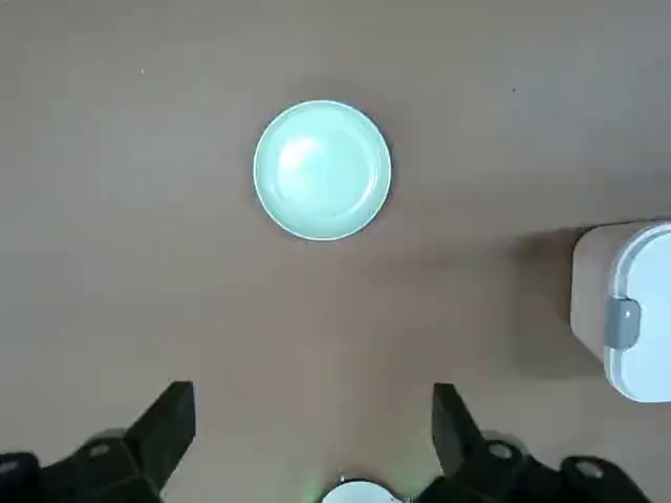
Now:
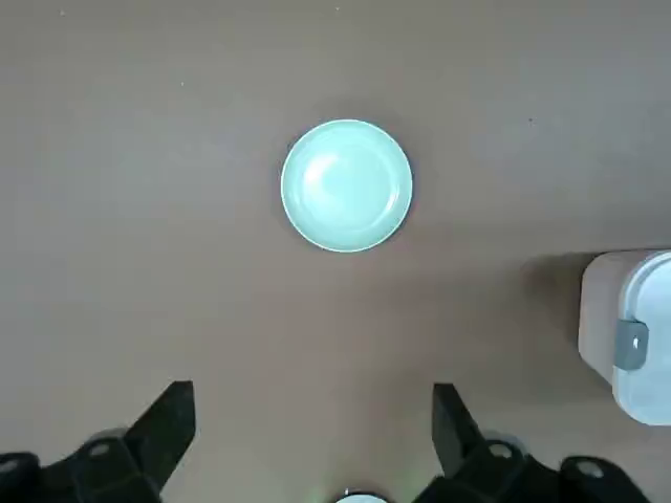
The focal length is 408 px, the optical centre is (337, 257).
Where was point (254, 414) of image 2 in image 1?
[245, 408]
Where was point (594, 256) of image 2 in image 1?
[585, 230]
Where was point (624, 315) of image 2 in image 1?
[615, 293]
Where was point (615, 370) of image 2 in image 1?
[607, 349]
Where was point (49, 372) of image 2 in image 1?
[35, 377]
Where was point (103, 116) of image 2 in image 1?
[62, 112]
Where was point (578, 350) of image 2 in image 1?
[570, 326]
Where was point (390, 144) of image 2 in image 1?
[366, 124]
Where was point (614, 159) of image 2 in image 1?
[604, 127]
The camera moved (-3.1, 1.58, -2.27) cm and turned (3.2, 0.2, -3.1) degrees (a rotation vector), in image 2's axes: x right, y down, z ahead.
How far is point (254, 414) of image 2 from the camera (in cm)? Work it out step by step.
In image 1: (245, 408)
Lens distortion: small
Without the rotation = (245, 408) rotated by (-3.2, -0.2, 3.1) degrees = (233, 429)
Parallax in x = 233 - 254 = -21 px
Pixels from centre = 233 - 337 = -104 px
Depth = (focal length × move right - pixels from centre × move ahead) / parallax = (408 × (-3.1) - (-104) × (-2.27)) / (-21) = (-1264.8 - 236.08) / (-21) = -1500.88 / (-21) = 71.5 cm
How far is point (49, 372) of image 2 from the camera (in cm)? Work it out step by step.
In image 1: (35, 377)
Lens distortion: small
Without the rotation = (35, 377) rotated by (-3.2, -0.2, 3.1) degrees = (21, 386)
Parallax in x = 21 - 49 = -28 px
Pixels from centre = 21 - 337 = -316 px
Depth = (focal length × move right - pixels from centre × move ahead) / parallax = (408 × (-3.1) - (-316) × (-2.27)) / (-28) = (-1264.8 - 717.32) / (-28) = -1982.12 / (-28) = 70.8 cm
